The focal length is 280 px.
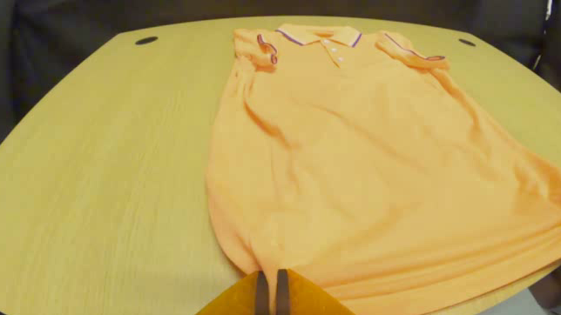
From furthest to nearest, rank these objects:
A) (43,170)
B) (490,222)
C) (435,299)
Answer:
(43,170) > (490,222) > (435,299)

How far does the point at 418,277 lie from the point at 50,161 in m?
0.39

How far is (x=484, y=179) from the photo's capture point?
0.22 m

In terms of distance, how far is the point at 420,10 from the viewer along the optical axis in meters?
0.66

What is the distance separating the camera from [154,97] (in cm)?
35.4

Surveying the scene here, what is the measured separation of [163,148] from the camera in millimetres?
272

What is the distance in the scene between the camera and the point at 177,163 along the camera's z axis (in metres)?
0.26

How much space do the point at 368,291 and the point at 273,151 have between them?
0.16m

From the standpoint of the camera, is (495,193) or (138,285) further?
(495,193)

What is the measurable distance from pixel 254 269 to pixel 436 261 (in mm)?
131

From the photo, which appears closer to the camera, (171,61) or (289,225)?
(289,225)

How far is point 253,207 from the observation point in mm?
212

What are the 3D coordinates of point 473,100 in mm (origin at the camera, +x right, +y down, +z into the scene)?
(281, -92, 326)

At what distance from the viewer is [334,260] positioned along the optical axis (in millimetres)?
174

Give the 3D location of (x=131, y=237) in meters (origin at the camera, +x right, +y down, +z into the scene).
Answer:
(-0.118, 0.073, 0.190)

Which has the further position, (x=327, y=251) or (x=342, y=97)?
(x=342, y=97)

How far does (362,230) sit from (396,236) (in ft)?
0.09

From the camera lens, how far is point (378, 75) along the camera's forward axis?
1.270 feet

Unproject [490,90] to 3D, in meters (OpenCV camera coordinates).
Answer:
(0.374, -0.133, 0.376)

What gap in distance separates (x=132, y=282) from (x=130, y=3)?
822 mm

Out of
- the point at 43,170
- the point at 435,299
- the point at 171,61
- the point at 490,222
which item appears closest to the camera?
the point at 435,299

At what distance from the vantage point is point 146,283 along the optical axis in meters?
0.16

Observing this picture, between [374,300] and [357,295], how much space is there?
0.48 inches
